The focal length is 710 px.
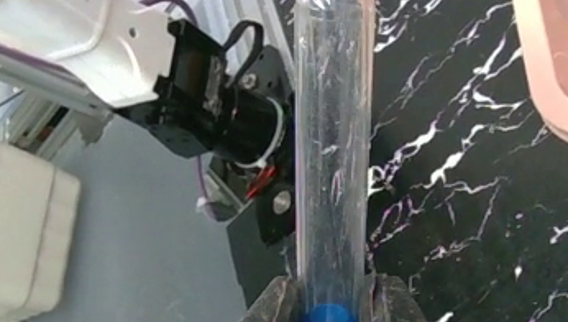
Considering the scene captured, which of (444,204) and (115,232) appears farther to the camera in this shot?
(115,232)

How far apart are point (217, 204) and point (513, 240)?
1.070 feet

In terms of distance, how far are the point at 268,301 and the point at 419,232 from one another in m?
0.369

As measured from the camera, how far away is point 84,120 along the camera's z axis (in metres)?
0.984

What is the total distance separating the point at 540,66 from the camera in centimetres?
26.9

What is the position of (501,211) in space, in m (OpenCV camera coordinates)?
(0.137, 0.031, 0.433)

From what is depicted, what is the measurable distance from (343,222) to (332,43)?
0.033 m

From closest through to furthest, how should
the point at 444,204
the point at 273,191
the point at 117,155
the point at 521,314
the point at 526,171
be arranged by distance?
the point at 521,314, the point at 526,171, the point at 444,204, the point at 273,191, the point at 117,155

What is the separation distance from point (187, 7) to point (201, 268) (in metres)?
0.328

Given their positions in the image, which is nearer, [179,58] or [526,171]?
[526,171]

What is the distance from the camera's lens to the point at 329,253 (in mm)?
127

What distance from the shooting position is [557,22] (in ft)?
0.942

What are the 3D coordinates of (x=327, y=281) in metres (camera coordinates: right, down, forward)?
(0.008, 0.022, 0.131)

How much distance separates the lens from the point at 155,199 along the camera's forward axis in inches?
30.56

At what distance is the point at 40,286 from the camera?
2.783 ft

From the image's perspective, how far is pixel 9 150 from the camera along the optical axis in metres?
0.856

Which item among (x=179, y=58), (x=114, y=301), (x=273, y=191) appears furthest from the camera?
(x=114, y=301)

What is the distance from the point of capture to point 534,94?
0.878 feet

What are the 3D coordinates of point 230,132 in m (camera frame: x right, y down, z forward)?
(-0.041, -0.023, 0.593)

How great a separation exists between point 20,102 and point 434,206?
2.695 feet

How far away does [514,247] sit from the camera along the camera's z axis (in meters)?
0.416

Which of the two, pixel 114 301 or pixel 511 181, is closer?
pixel 511 181

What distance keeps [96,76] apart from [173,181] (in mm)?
262
